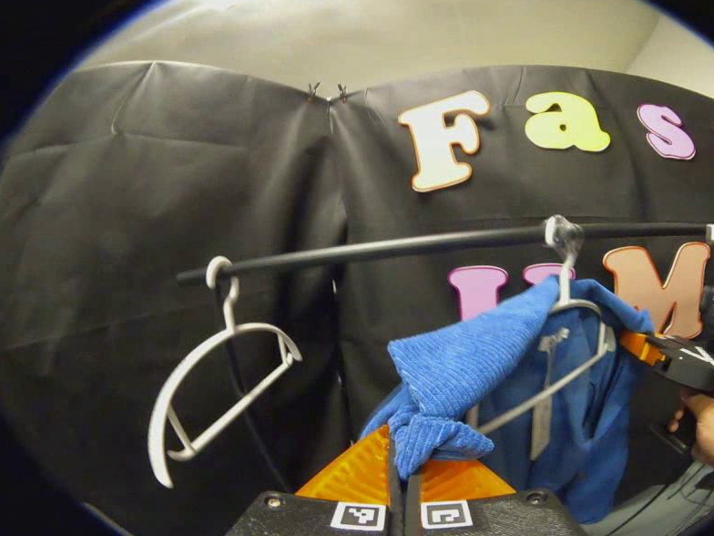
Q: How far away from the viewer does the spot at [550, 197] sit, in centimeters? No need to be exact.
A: roughly 54 centimeters
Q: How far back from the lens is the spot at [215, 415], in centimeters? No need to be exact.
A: roughly 44 centimeters
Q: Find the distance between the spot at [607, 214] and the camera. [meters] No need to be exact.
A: roughly 0.46 meters
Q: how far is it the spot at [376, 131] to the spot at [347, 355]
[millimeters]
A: roughly 768 millimeters
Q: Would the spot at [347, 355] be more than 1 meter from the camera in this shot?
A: no
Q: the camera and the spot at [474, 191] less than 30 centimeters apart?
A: no
